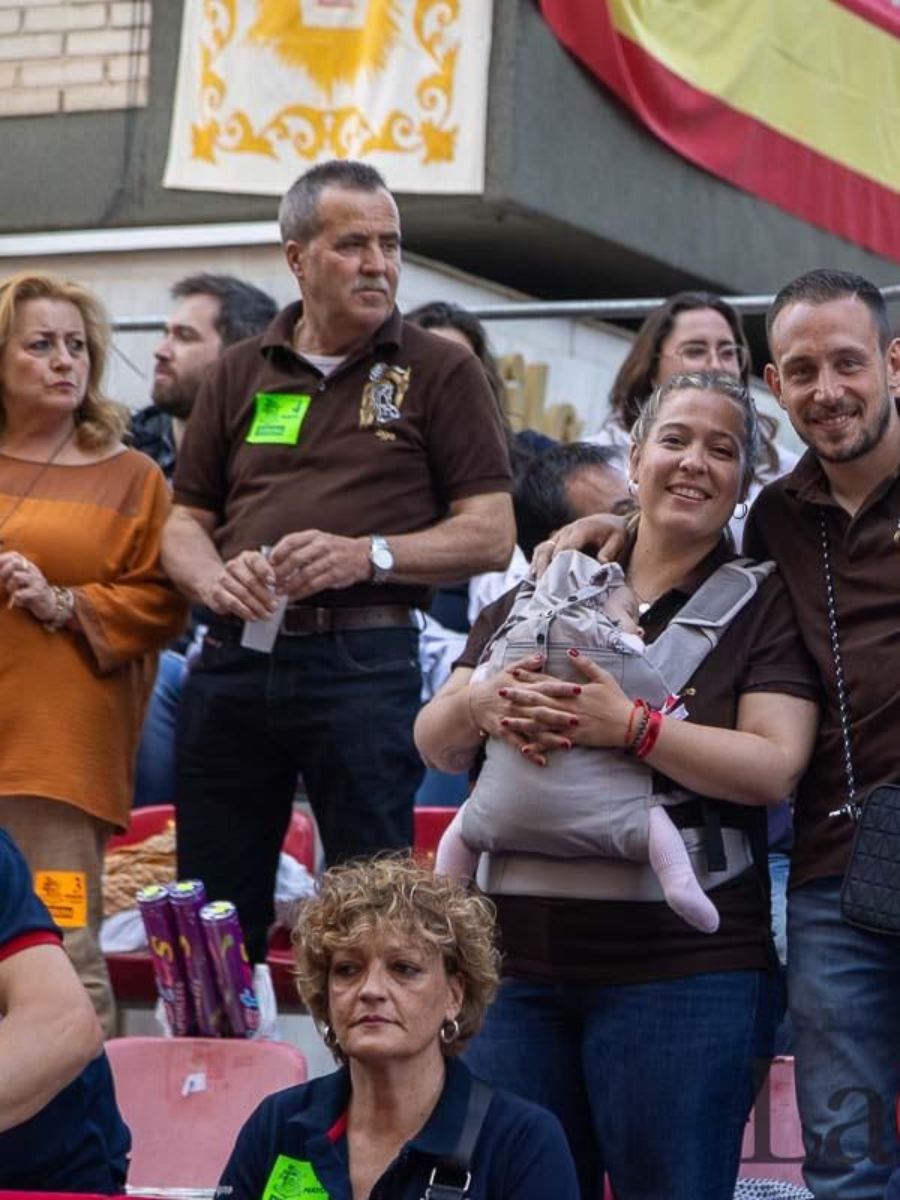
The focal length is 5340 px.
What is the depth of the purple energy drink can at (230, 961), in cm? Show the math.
Opposite edges: (216, 900), (249, 1038)
True span ~ 30.8 cm
Span in the image = sqrt((249 - 216)**2 + (1038 - 900)**2) = 142 px
Distance from the camera = focal length * true span / span in the image = 5340 * 30.8 / 142 = 1158.3 cm
